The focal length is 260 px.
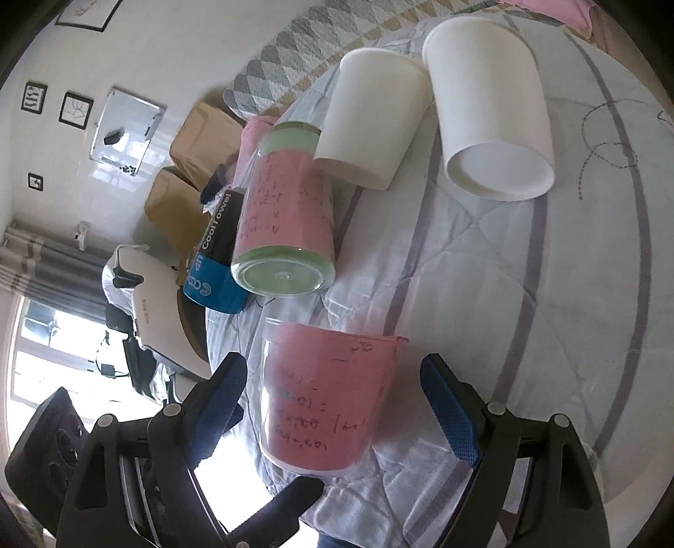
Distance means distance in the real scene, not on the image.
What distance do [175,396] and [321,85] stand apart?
159.2 cm

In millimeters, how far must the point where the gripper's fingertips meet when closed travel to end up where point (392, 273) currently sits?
58

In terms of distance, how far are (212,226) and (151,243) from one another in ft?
7.684

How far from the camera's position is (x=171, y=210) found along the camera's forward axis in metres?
1.556

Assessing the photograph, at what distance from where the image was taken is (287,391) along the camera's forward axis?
0.100 metres

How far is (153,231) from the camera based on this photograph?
1828 millimetres

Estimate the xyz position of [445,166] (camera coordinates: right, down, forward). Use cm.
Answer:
(5.0, -5.4, 9.7)

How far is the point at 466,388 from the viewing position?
0.269 feet

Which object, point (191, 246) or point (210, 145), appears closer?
point (210, 145)

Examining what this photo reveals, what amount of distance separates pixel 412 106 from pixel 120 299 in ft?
7.135

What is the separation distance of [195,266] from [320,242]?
0.136m

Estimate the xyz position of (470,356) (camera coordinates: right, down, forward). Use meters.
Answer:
(0.062, 0.030, 0.102)

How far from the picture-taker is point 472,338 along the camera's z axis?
4.07 inches

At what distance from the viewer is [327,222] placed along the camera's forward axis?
0.525 feet

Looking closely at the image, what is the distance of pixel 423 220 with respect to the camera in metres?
0.139

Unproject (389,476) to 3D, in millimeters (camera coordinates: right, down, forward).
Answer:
(29, 98, 108)

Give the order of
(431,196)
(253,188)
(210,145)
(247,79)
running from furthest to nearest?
(210,145)
(247,79)
(253,188)
(431,196)

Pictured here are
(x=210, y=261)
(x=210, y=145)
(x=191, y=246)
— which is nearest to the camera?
(x=210, y=261)

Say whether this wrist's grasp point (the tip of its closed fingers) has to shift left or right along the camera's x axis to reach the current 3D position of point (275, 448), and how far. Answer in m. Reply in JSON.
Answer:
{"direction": "left", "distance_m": 0.027}

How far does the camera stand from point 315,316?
0.584 ft

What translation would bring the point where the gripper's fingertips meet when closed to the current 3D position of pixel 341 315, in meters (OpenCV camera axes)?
(0.004, -0.020, 0.033)

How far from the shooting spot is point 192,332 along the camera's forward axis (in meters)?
1.470

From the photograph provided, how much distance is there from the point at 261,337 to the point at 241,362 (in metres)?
0.105

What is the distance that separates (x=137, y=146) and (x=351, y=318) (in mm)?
1842

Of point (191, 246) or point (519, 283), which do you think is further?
point (191, 246)

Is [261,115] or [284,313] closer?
[284,313]

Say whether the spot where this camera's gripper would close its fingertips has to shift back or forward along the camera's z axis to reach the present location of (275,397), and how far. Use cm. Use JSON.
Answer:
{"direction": "back", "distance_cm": 2.6}
